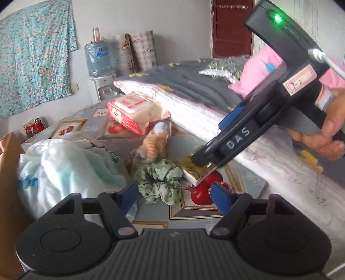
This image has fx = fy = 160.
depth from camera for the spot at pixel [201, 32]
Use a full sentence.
In this image, the depth of the spot at pixel [201, 32] is roughly 214.8 cm.
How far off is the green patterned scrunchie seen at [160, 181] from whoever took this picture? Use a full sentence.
The camera sees the green patterned scrunchie seen at [160, 181] at a depth of 27.1 cm.
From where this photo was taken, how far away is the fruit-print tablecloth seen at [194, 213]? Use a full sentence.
The estimated depth of the fruit-print tablecloth seen at [194, 213] from the camera is 23.5 cm.
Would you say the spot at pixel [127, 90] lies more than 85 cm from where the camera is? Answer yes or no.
no
